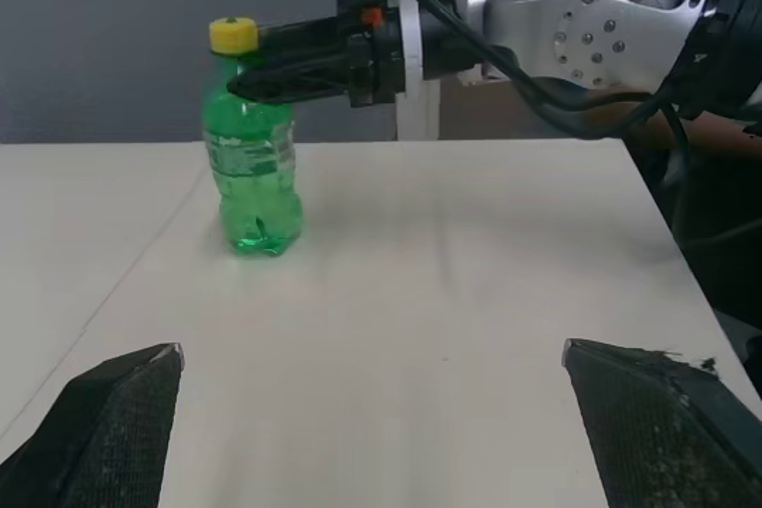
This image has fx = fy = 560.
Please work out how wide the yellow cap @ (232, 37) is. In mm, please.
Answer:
20 mm
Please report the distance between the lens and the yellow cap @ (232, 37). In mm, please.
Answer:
329 mm
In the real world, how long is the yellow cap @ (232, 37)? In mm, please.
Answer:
28 mm
